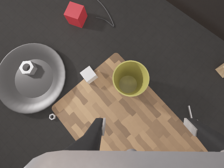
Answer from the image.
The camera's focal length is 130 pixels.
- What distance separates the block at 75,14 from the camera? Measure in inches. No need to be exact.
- 16 in
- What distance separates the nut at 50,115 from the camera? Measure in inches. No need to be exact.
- 16 in
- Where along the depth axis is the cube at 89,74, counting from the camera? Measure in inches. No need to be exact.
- 15 in
